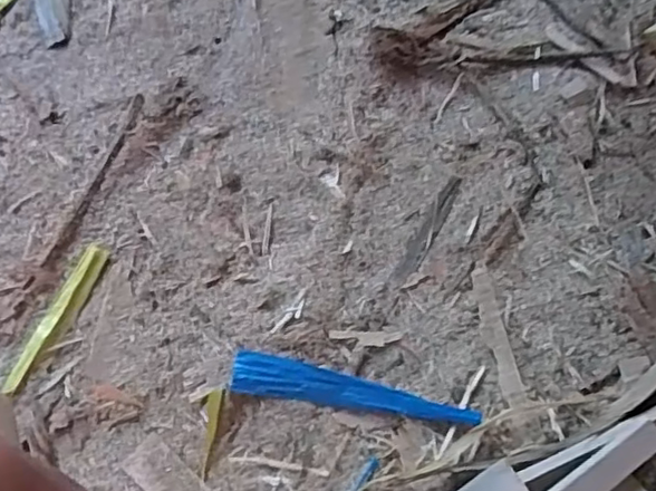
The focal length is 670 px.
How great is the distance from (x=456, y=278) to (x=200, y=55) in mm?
279

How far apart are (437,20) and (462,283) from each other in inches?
8.84

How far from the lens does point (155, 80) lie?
0.548m

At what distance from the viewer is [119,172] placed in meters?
0.531

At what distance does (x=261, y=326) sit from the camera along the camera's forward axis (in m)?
0.496

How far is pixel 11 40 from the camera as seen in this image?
0.566 m

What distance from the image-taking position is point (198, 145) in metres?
0.542

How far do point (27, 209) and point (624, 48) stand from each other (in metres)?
0.499

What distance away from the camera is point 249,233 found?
527 millimetres

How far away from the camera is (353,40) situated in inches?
22.24

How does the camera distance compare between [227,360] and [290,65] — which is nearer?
[227,360]

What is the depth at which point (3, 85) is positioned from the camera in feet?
1.832

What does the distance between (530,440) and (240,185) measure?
0.288m

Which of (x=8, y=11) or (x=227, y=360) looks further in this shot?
(x=8, y=11)

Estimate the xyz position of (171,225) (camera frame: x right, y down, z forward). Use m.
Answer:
(-0.122, -0.015, 0.524)

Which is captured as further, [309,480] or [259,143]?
[259,143]

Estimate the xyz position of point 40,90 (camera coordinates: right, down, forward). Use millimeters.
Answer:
(-234, -126, 551)

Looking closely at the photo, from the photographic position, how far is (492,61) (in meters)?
0.557

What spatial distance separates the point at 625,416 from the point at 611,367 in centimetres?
3.8

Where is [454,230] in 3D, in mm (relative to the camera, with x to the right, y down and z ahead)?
(99, -12, 526)

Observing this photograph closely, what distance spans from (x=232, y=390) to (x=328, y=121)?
225 millimetres
